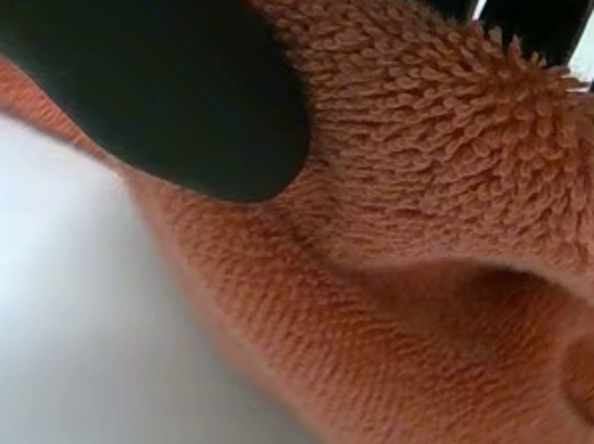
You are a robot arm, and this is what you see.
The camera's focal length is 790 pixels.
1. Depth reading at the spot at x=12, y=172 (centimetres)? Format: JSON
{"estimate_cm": 23.3}
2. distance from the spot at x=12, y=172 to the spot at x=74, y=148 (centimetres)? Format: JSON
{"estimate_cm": 2.0}
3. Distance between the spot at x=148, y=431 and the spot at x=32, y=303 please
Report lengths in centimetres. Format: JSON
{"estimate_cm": 4.5}
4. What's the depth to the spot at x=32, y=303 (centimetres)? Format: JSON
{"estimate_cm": 21.2}
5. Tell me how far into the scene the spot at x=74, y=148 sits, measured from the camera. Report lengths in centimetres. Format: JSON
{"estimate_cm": 24.5}
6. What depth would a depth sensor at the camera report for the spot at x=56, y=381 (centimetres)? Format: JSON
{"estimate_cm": 20.1}
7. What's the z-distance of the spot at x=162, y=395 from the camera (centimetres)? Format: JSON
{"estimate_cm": 21.1}
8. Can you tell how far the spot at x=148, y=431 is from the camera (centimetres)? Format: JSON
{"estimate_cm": 20.4}
